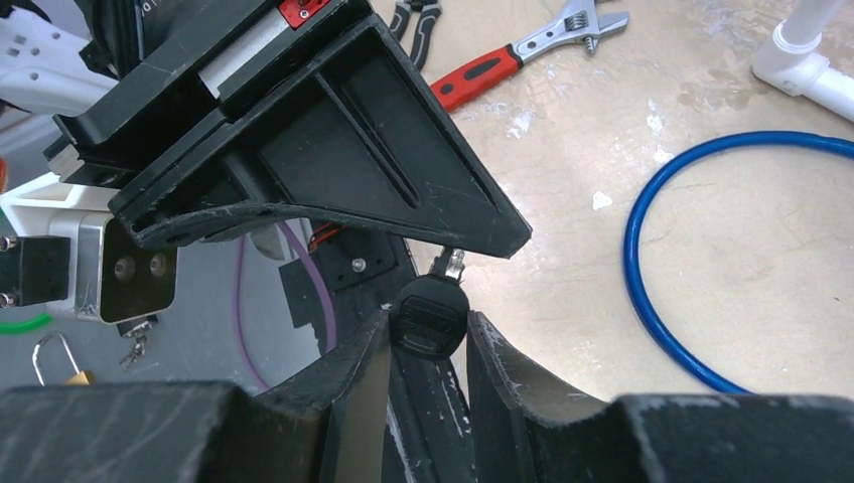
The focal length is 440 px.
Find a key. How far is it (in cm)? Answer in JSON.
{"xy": [428, 316], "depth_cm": 14.5}
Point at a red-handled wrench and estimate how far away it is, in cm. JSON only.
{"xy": [576, 27], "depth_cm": 43.3}
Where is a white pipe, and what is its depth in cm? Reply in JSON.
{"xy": [790, 65], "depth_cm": 35.6}
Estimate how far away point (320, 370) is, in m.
0.09
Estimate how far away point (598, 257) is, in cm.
38.2
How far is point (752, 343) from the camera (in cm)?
33.9
